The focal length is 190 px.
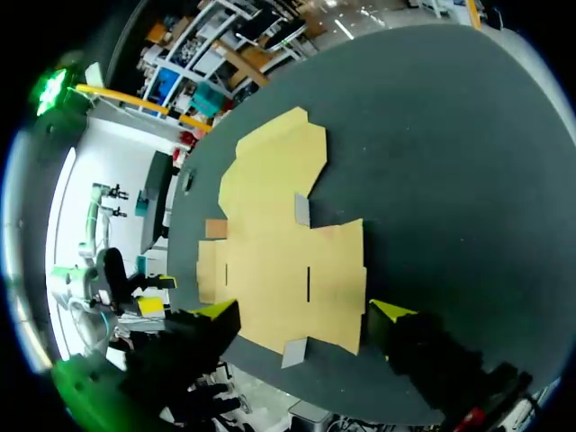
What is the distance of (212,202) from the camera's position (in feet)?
1.388

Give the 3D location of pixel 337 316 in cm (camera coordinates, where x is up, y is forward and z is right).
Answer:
(-9.8, 19.7, 4.2)

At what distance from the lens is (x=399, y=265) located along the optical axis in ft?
0.557

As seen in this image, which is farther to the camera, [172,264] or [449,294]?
[172,264]

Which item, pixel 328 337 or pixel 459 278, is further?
pixel 328 337

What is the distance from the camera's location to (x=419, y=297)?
5.93 inches

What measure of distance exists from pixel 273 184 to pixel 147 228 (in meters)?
1.662

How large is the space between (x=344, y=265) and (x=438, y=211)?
116mm

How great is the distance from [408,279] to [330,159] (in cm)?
17.5

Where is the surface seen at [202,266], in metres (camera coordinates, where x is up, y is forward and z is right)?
(-0.077, 0.362, -0.211)

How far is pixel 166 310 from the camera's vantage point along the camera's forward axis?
4.541 feet

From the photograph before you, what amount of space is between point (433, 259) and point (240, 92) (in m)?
2.915

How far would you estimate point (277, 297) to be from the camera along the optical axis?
10.08 inches

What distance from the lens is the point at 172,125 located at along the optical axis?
240.7 cm

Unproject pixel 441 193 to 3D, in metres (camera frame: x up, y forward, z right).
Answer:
(0.039, 0.150, 0.143)

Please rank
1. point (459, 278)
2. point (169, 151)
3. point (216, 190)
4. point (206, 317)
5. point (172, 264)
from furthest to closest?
point (169, 151), point (172, 264), point (216, 190), point (459, 278), point (206, 317)

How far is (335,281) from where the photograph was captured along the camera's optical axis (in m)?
0.207

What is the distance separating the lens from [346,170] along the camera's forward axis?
221 mm

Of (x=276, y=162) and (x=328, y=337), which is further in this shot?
(x=276, y=162)

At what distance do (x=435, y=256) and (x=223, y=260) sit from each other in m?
0.352

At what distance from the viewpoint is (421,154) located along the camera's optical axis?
0.543ft

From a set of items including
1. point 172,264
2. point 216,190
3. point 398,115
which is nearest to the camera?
point 398,115

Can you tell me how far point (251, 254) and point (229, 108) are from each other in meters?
2.780
